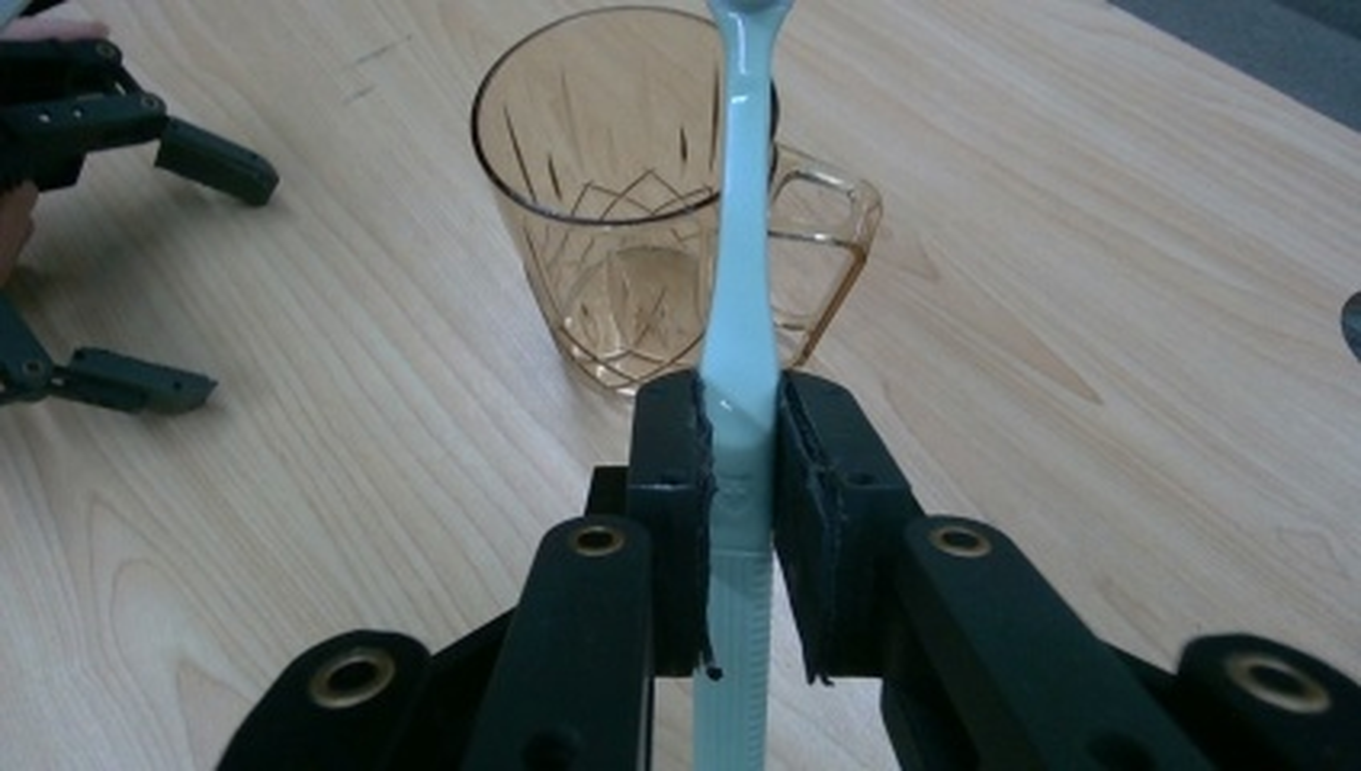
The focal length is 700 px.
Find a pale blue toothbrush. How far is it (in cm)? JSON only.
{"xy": [739, 345], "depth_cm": 10.0}
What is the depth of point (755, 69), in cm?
10.1
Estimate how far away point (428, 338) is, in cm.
26.2
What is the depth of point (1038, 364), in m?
0.249
